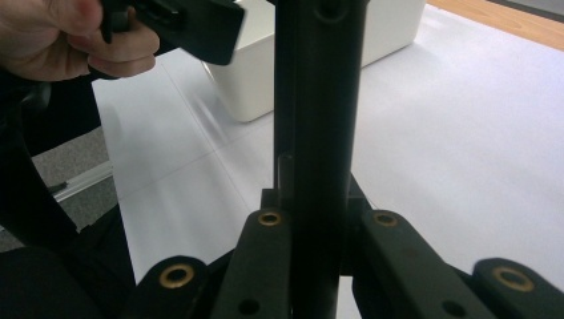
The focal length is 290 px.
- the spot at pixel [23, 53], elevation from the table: 15.6 cm
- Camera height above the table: 22.5 cm
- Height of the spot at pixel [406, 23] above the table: 4.0 cm
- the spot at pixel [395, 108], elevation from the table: 0.0 cm
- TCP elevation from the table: 13.3 cm
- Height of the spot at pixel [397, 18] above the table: 5.1 cm
